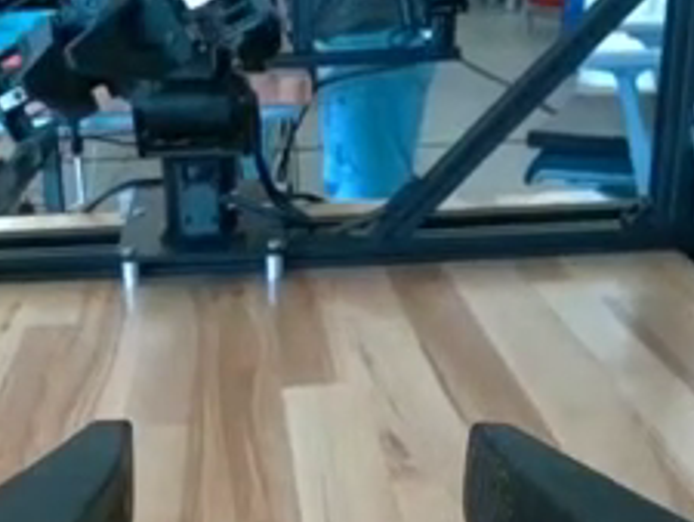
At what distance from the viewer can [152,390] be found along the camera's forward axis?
1.847 ft

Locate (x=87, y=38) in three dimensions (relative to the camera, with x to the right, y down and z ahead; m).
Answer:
(-0.136, -0.116, 0.515)

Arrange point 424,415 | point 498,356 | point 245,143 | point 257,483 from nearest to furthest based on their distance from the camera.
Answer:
point 257,483, point 424,415, point 498,356, point 245,143

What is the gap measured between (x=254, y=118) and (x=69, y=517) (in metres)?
0.65

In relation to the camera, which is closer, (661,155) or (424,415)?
(424,415)

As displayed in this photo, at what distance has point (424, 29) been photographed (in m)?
1.91

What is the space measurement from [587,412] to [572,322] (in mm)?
127

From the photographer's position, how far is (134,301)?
699mm

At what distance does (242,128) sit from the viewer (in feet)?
2.35

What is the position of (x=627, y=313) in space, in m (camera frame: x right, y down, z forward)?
(0.180, 0.035, 0.678)

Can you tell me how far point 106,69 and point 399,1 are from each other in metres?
1.44

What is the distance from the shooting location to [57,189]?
8.955 ft

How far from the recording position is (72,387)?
566 millimetres

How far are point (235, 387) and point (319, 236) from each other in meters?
0.22

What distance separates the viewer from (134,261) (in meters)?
0.73

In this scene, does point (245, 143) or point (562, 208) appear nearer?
point (245, 143)

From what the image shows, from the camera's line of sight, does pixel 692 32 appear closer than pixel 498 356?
No

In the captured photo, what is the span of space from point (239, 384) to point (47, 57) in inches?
8.38

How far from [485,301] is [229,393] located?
216 mm

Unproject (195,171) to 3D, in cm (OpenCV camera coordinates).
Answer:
(-11.3, -6.6, 73.4)

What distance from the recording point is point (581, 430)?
0.52 m

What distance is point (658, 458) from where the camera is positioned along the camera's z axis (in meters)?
0.50

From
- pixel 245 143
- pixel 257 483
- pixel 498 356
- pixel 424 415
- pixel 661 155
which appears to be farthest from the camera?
pixel 661 155
